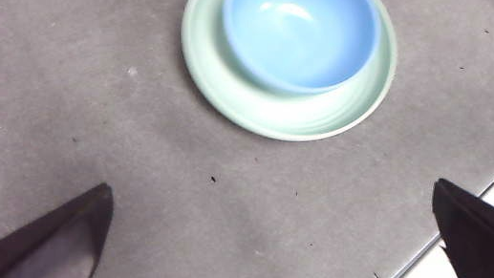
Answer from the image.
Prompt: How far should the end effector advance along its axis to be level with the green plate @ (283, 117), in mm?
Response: 262 millimeters in the pointing direction.

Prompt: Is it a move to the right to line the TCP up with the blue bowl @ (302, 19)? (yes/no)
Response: Yes

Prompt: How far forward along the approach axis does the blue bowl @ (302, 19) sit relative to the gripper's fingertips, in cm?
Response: About 35.8 centimeters.

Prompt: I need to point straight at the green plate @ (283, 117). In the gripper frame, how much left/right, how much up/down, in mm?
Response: It's 7 millimeters right and 94 millimeters down.

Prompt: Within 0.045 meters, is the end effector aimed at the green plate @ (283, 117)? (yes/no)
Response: No

